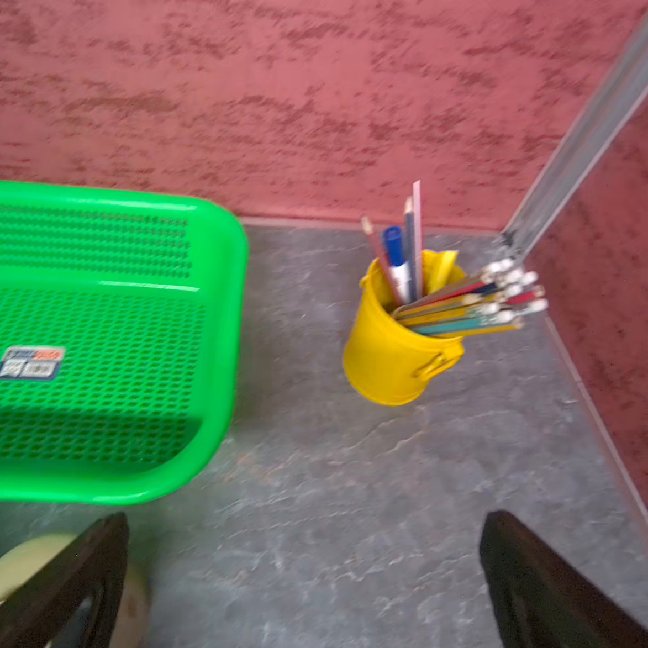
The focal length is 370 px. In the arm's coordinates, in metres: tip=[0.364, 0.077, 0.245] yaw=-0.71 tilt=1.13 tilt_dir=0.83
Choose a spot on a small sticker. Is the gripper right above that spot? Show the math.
Small sticker: at (30, 362)
Where the gripper would land: (275, 601)
Error right in the image ≈ -0.247 m
Error up in the image ≈ 0.172 m
Image right, in the arm's axes = (cos(yaw), sin(yaw)) = (cos(-0.71), sin(-0.71)) = (0.758, -0.652)
Image up, in the arm's axes = (-sin(yaw), cos(yaw)) = (0.652, 0.758)
Move = error right × image right + error up × image up = -0.247 × (0.758, -0.652) + 0.172 × (0.652, 0.758) = (-0.075, 0.291) m
Goal = tip + move = (0.364, 0.077) + (-0.075, 0.291) = (0.289, 0.368) m
Length of the move = √((-0.075)² + 0.291²) = 0.301 m
Lined up (within 0.02 m)? 0.301 ≥ 0.02, so no
